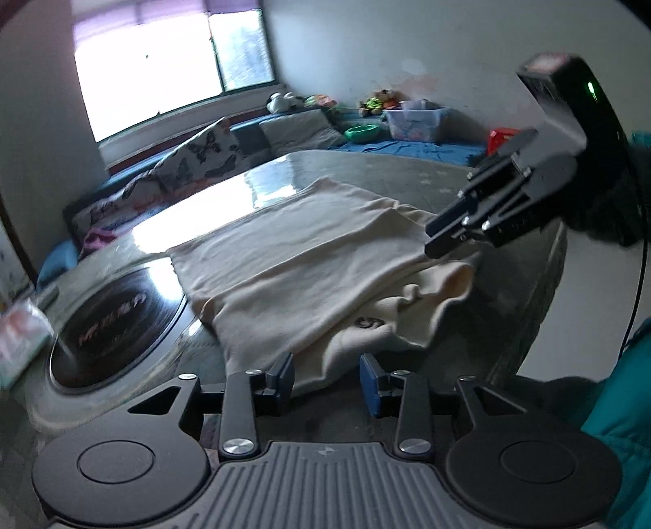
Operator: Range to the cushioned bench at pixel <195, 163>, in metres? Leave out the unit.
Robot: 1.789
Operator: So how far is the cream garment at pixel <309, 261> from the cushioned bench at pixel <195, 163>, in metres? Leave out the unit.
Robot: 1.925
Operator: Pixel <187, 223> or the cream garment at pixel <309, 261>, which one's closer?
Robot: cream garment at pixel <309, 261>
Operator: What's the camera's distance to pixel <455, 234>, in metres? Leave out the unit.
Robot: 0.210
